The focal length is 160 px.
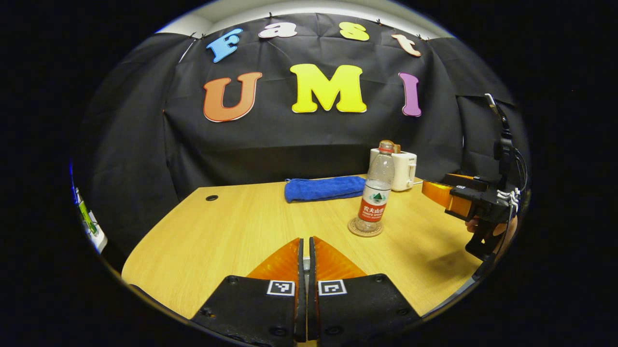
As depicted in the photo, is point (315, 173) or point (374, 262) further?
point (315, 173)

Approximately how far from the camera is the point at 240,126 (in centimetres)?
59.8

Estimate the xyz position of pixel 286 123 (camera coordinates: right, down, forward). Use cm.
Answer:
(-8.6, -25.3, 61.3)

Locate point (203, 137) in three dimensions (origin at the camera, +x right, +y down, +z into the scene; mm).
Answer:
(-477, -204, 580)

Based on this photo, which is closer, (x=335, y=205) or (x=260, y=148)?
(x=335, y=205)

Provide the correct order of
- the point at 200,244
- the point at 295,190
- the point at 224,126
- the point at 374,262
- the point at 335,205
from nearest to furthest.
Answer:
the point at 374,262 < the point at 200,244 < the point at 335,205 < the point at 295,190 < the point at 224,126

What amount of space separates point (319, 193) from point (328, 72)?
61.3 centimetres

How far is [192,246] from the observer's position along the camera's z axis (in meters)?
0.25

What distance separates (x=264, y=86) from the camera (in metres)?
0.57

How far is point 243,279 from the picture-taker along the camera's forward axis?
66mm

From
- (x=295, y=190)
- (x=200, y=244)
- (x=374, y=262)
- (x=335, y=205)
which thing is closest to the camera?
(x=374, y=262)

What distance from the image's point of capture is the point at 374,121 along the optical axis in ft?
2.04

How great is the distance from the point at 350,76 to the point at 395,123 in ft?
1.10

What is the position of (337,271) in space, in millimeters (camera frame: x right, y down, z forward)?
(21, 74, 86)

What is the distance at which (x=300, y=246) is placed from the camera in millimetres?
124

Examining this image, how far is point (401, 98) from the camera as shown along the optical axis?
0.58 meters

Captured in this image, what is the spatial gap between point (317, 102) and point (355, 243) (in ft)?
2.01

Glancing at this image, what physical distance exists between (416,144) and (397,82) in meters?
0.39

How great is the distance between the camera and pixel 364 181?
55.9 cm

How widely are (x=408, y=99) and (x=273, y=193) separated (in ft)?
2.74

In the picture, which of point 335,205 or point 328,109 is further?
point 328,109

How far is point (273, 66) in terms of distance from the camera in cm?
54.6

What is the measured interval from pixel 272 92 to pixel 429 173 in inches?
38.09
